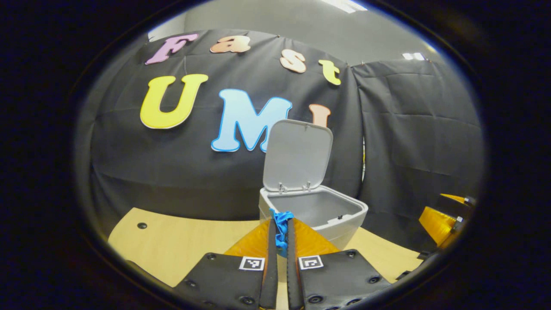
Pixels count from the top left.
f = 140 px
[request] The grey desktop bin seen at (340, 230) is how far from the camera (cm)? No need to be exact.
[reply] It's 21 centimeters away.
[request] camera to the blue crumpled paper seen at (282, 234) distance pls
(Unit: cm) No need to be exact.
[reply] I'd say 11 centimeters.
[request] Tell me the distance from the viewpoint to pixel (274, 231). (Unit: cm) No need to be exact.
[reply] Its depth is about 11 centimeters.
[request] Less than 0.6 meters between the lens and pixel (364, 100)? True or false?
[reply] false
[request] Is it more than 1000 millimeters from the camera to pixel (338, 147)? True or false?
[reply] false
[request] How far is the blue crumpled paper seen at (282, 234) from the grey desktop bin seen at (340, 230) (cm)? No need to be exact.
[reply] About 17 centimeters, straight-line.
